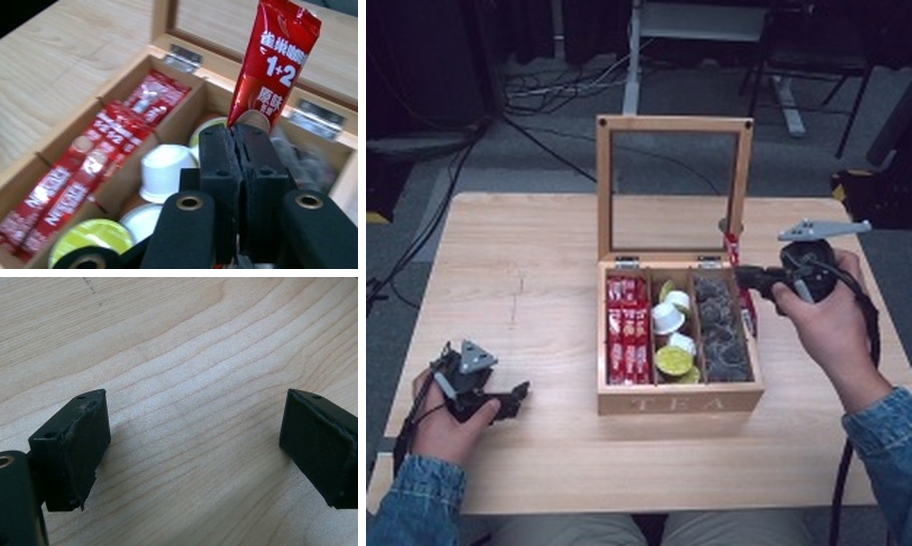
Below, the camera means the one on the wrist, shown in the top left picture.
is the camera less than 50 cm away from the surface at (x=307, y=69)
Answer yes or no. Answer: yes
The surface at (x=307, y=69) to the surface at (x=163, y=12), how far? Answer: 18.4 cm
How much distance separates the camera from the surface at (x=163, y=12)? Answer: 30.0 cm
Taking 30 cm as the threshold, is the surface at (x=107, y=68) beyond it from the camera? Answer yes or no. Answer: yes
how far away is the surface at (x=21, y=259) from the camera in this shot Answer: 24.6 cm
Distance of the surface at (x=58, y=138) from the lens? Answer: 27.6 cm
